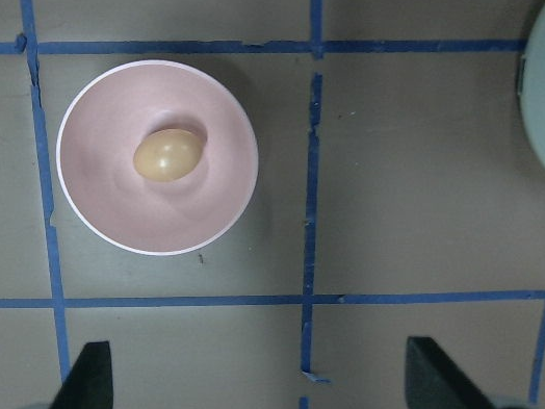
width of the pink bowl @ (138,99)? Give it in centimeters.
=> around 14.7 centimeters
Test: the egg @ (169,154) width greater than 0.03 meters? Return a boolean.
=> true
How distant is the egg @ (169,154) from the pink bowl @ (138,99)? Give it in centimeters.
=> around 5.4 centimeters
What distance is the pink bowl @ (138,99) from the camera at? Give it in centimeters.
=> around 39.4 centimeters
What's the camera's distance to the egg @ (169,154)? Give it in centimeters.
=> around 38.3 centimeters
